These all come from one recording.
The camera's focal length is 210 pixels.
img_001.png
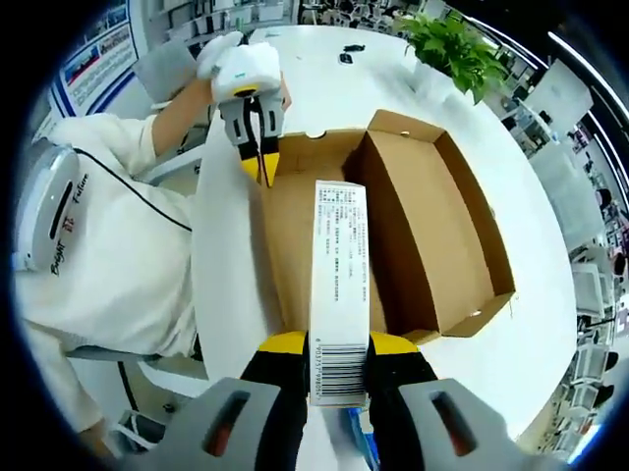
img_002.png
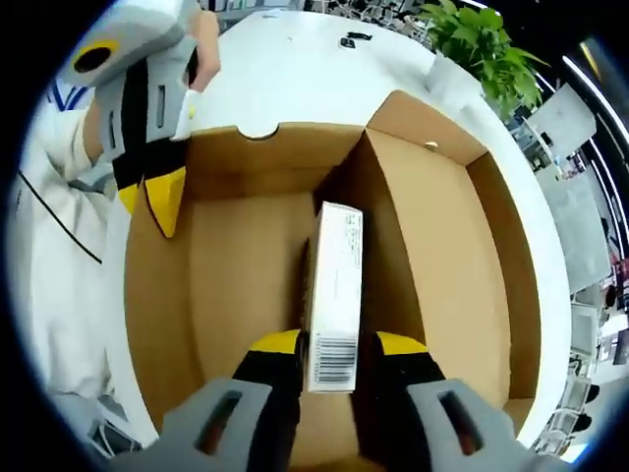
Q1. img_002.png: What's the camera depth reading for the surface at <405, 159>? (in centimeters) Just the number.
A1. 13.9

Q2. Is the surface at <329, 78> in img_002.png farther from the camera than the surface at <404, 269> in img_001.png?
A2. yes

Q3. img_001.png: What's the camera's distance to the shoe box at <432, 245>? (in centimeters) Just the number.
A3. 22.5

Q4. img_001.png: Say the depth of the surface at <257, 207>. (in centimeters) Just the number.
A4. 30.6

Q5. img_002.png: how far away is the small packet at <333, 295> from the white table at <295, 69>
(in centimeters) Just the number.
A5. 41.5

